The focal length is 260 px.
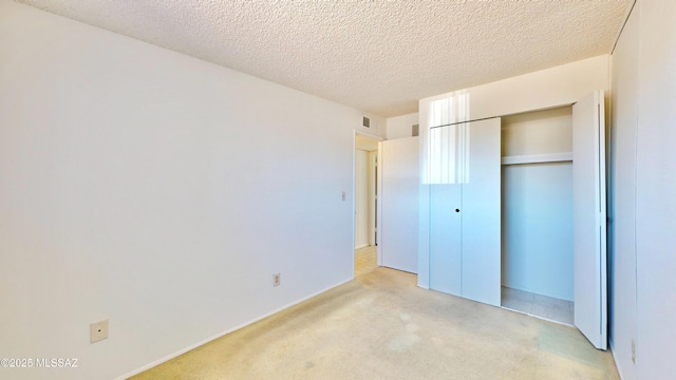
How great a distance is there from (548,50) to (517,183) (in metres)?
1.53

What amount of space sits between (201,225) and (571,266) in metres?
3.67

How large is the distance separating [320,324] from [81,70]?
2556 mm

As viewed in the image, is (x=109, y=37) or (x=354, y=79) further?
(x=354, y=79)

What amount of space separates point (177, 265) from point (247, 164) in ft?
3.31

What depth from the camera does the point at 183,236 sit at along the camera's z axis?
2.05m

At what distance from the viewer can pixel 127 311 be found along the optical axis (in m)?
1.79

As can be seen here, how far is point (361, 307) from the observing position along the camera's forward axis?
272cm

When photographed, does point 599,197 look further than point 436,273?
No

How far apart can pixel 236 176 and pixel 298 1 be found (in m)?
1.47

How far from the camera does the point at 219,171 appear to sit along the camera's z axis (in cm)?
226

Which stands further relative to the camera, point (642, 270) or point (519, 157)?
point (519, 157)

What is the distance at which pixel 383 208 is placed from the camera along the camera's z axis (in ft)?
13.4

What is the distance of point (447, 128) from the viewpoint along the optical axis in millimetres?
3066

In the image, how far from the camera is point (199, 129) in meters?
2.13

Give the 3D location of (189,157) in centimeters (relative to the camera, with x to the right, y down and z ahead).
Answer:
(-118, -26, 208)

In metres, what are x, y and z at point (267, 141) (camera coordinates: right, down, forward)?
(-0.70, -0.48, 2.61)

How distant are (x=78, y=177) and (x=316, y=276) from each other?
227 cm

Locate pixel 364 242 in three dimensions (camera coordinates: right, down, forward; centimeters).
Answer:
(56, 108, 544)

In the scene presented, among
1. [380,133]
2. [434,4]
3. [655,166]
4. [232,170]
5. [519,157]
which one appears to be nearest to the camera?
[655,166]

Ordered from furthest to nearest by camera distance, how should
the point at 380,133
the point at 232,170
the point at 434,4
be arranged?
the point at 380,133
the point at 232,170
the point at 434,4

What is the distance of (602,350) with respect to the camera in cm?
196

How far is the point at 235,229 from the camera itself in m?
2.36
